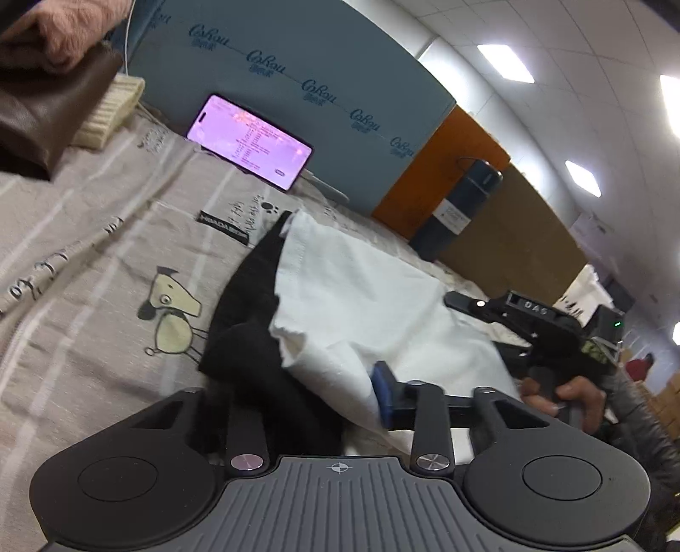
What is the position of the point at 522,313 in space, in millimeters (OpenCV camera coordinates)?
(156, 19, 242)

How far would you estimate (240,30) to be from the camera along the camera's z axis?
0.870 ft

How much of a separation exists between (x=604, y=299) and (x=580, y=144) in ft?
11.341

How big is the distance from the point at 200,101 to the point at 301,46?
0.145m

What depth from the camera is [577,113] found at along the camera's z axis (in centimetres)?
222.6

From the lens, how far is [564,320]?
225 mm

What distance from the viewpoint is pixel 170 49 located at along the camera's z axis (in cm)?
24.6

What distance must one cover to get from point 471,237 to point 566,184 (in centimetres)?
541.1

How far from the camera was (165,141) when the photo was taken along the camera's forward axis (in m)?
0.263

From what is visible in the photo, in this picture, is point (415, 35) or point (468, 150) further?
point (415, 35)

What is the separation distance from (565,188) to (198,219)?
239.71 inches

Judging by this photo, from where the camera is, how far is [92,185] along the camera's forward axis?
152mm

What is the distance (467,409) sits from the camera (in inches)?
3.60

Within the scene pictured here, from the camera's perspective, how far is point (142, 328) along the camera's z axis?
12.0cm

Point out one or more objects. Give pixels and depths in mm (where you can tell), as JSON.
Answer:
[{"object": "dark vacuum bottle", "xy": [458, 212], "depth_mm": 529}, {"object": "orange panel", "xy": [441, 170], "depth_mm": 557}, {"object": "lit phone", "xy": [251, 140], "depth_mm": 348}, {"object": "blue box", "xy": [298, 85], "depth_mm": 347}, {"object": "printed bed sheet", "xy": [85, 255], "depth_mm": 120}, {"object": "white garment", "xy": [361, 297]}]

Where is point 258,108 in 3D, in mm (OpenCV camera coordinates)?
(-108, -238, 350)

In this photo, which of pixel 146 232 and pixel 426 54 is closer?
pixel 146 232

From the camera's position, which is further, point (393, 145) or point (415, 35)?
point (415, 35)
